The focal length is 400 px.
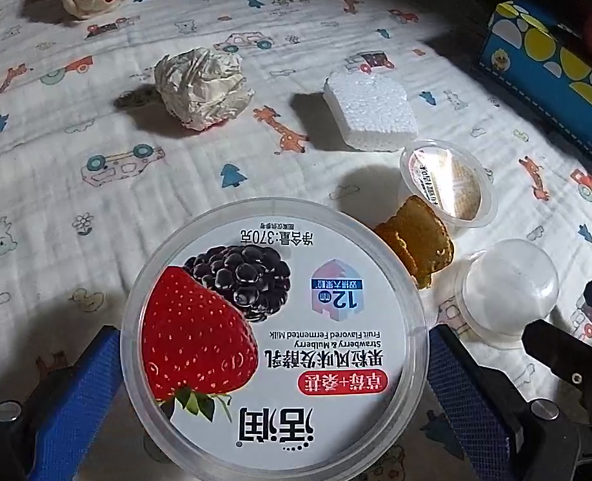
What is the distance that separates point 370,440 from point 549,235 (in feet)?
0.803

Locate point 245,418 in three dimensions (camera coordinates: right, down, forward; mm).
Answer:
(-13, 47, 96)

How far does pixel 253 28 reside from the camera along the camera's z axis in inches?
13.31

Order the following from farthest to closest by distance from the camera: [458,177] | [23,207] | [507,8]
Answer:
[507,8]
[458,177]
[23,207]

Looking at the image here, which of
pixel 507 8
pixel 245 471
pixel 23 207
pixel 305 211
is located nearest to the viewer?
pixel 245 471

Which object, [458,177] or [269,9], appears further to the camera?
[269,9]

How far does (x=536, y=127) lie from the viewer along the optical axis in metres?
0.340

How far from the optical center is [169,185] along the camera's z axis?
0.749ft

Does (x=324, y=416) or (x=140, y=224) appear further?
(x=140, y=224)

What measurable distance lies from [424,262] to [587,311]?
0.490ft

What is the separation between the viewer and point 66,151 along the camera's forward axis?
0.228 m

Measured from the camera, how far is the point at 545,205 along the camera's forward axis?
27.9 cm

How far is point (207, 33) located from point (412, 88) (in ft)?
0.631

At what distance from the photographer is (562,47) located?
0.288 meters

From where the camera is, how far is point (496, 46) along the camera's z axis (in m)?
0.346

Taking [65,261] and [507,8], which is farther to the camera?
[507,8]

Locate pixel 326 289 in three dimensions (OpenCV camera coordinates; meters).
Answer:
(0.009, 0.014, 0.113)

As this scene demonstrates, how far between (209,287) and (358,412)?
5.4 centimetres

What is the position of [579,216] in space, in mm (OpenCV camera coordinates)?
(244, -17, 277)

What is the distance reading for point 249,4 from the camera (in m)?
0.370

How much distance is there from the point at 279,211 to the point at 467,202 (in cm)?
16.0

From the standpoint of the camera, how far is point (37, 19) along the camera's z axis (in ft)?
1.018

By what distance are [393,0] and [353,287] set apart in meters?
0.478
